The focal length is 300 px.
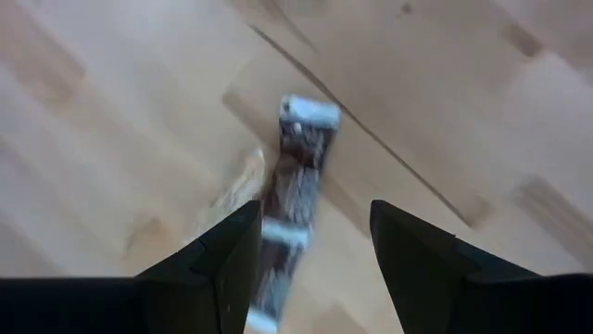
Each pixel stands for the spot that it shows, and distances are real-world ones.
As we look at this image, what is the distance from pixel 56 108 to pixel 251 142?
0.139m

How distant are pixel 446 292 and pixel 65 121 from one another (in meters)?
0.240

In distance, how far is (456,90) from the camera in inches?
6.13

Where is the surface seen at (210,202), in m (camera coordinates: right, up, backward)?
(-0.052, -0.023, -0.185)

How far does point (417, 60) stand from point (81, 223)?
243 mm

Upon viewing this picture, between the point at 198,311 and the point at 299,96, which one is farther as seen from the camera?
the point at 299,96

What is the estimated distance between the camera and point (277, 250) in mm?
179

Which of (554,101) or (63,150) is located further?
(63,150)

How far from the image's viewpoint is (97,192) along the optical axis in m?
0.206

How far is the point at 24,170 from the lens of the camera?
21.5 cm

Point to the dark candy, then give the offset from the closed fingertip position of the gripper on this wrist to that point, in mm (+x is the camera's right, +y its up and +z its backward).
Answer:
(296, 181), offset (-10, 10, -59)

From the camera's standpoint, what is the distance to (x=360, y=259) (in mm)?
179

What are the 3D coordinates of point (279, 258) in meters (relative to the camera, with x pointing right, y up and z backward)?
(-0.009, -0.055, -0.180)

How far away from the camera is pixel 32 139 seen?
0.209 metres

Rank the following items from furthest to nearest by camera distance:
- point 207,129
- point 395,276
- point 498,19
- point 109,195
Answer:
point 109,195 > point 207,129 > point 498,19 > point 395,276

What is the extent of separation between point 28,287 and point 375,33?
16.7 centimetres

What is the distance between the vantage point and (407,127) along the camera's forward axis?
163mm

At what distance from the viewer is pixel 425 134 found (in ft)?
0.531
